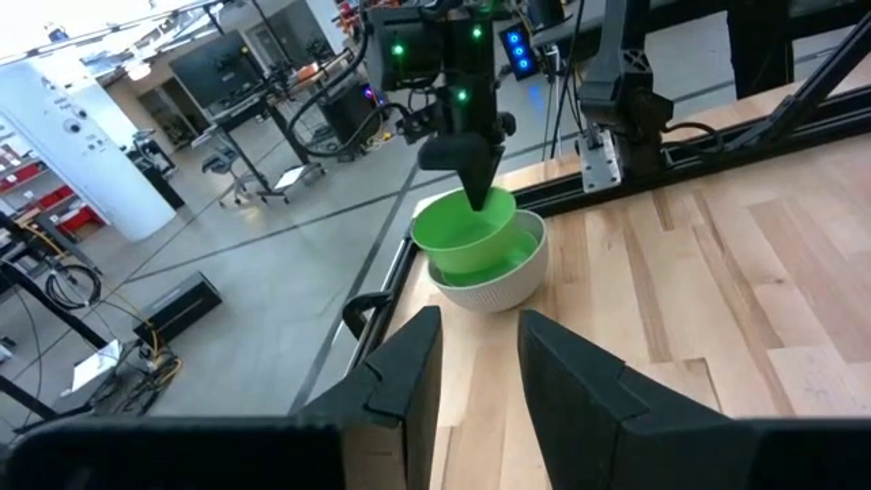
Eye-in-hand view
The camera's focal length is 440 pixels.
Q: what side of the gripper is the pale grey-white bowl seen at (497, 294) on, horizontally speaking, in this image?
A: Right.
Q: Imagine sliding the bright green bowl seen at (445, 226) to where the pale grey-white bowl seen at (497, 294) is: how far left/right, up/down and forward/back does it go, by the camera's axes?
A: Right: 55 mm, down: 77 mm, back: 62 mm.
